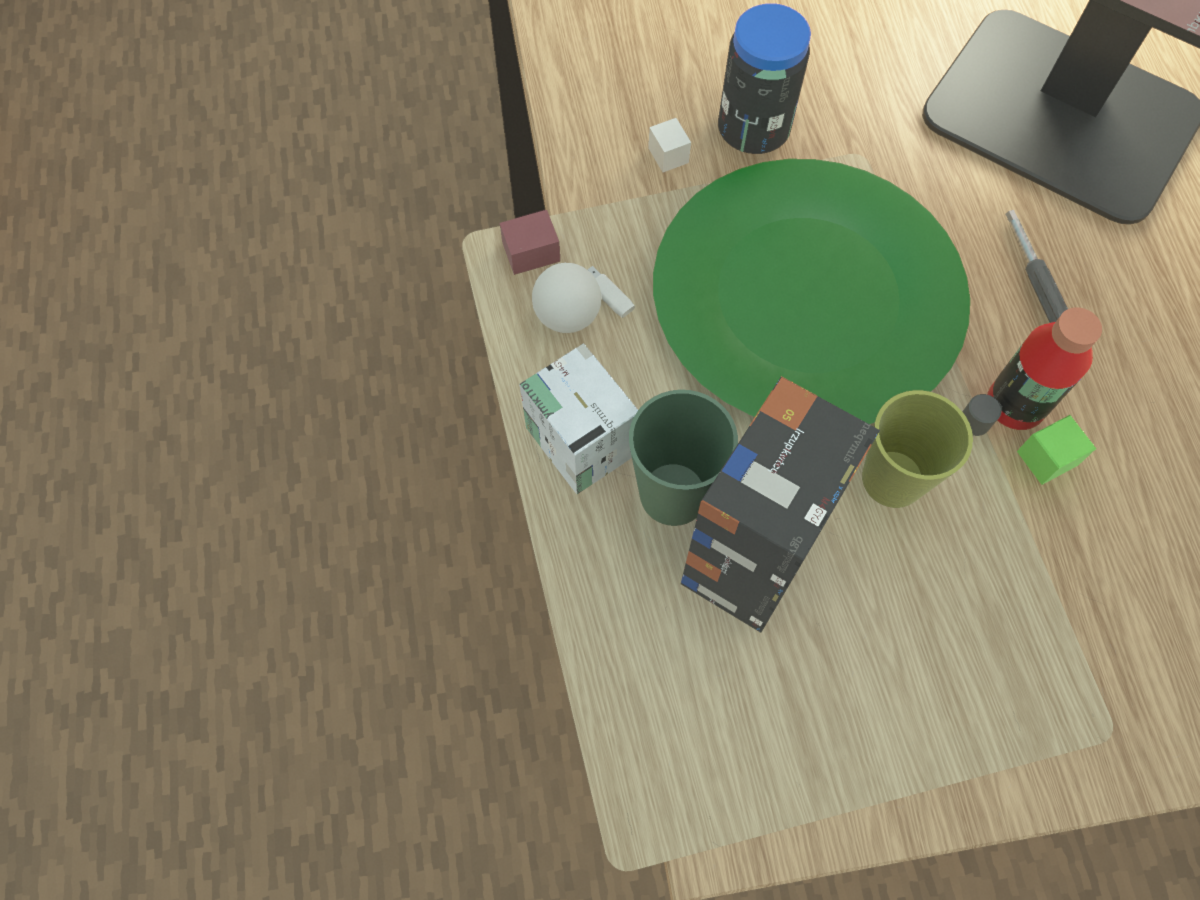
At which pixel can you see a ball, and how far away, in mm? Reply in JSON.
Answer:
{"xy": [566, 297], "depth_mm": 835}

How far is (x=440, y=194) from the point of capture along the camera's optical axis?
76.18 inches

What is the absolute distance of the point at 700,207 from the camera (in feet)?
3.011

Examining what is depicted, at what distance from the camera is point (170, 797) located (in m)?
1.516

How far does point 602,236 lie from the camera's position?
92.2 centimetres

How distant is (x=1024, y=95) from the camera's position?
0.973 meters

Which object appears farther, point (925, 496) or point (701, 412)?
point (925, 496)

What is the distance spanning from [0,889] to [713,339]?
4.283ft

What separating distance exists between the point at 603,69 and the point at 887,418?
450mm

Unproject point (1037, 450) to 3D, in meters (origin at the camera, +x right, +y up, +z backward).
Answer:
(0.336, 0.000, -0.813)

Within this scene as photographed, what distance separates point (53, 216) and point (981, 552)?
1765mm

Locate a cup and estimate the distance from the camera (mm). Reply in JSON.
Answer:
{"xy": [679, 452], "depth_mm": 815}

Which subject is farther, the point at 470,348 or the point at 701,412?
the point at 470,348

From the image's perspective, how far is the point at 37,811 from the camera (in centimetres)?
150.8

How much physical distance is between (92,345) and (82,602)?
0.456 m

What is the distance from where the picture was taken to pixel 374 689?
157.8 cm

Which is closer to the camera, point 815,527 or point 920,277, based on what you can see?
point 815,527

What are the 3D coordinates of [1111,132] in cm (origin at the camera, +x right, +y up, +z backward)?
(46.2, 28.7, -95.6)

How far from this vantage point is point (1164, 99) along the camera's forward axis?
0.971 meters
